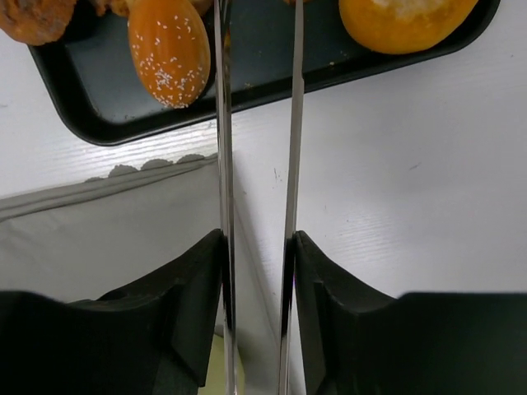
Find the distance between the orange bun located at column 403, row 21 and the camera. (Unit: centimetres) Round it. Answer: 22
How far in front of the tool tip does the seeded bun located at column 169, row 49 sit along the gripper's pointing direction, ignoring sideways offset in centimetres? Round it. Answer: 13
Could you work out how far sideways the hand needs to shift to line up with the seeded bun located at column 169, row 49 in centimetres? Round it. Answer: 6 to the left
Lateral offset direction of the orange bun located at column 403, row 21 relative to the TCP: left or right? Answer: right
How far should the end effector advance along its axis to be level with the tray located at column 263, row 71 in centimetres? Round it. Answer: 17
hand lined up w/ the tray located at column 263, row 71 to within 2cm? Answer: yes
